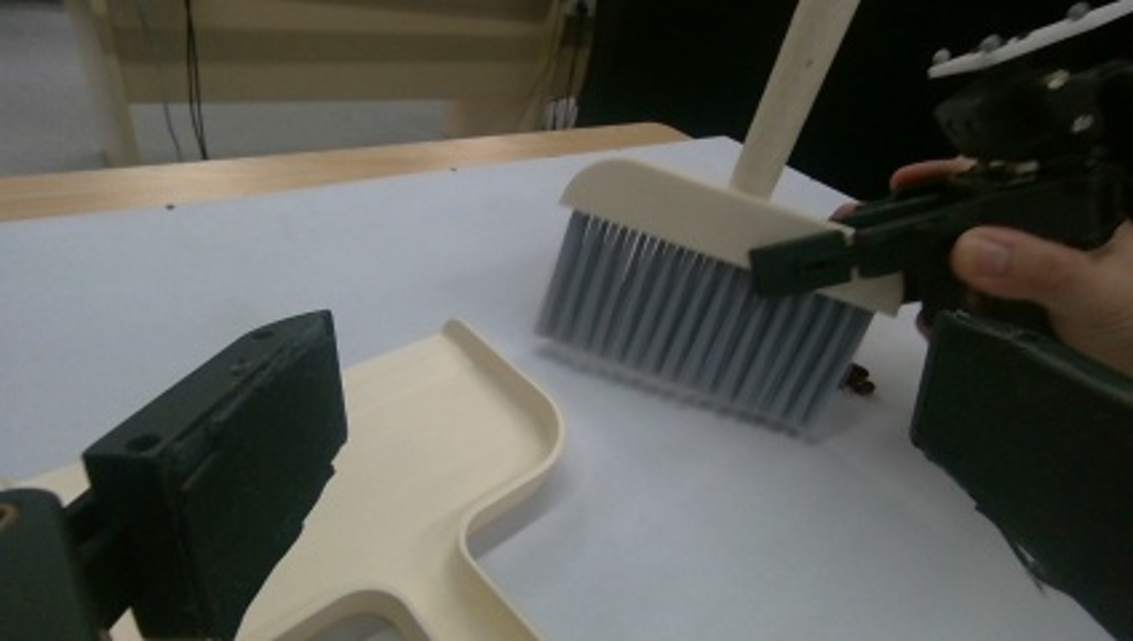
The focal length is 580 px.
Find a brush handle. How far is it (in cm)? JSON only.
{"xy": [792, 102], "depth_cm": 24.4}
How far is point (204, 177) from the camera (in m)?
0.408
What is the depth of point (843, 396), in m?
0.329
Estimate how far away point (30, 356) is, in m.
0.234
